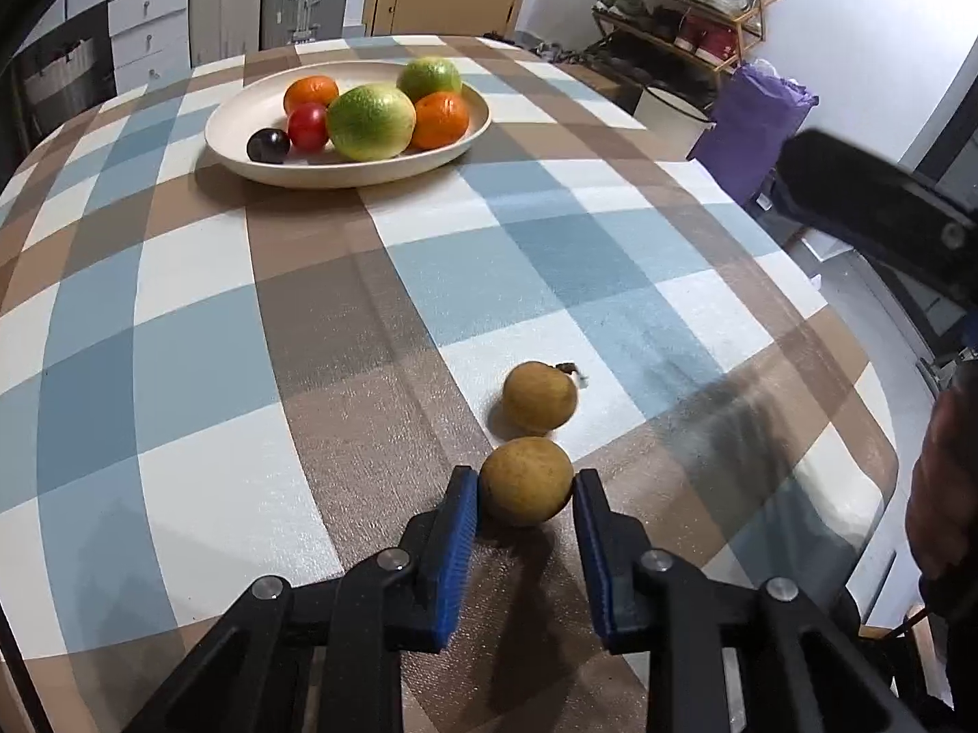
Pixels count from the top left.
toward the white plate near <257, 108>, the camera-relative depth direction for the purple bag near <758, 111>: closer
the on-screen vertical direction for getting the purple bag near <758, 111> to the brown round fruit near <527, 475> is down
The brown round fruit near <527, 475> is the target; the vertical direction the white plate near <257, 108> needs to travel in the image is down.
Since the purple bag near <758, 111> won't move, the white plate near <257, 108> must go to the right in the image to meet it.
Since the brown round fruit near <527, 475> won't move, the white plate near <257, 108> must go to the right in the image to meet it.
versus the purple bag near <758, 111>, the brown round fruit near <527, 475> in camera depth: closer
